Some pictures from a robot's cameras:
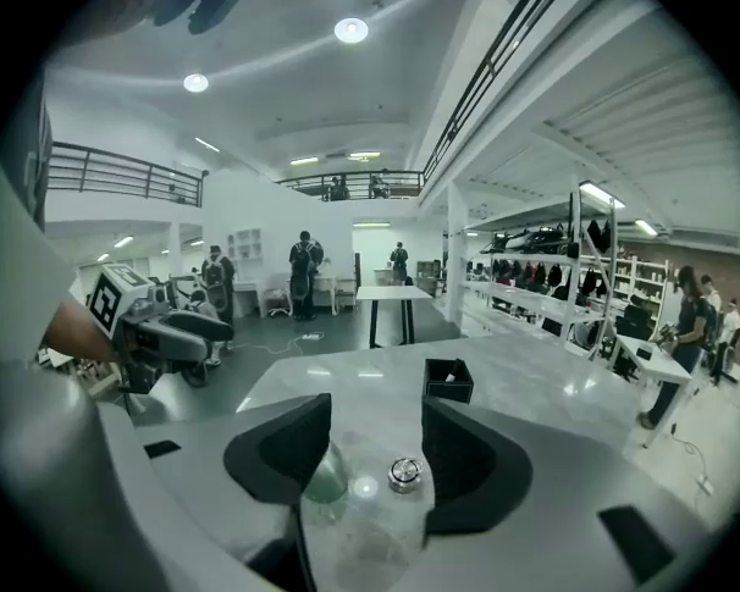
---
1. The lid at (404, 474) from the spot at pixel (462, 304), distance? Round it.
roughly 3.1 meters
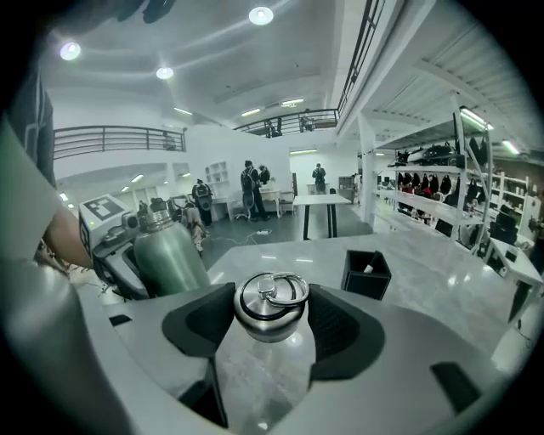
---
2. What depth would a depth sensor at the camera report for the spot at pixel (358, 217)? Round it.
roughly 2.9 meters
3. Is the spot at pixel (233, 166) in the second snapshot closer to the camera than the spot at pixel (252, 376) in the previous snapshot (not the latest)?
no
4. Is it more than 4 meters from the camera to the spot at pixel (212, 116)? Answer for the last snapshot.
yes
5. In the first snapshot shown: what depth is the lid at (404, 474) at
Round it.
roughly 0.2 meters
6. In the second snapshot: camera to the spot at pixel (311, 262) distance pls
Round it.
roughly 0.5 meters
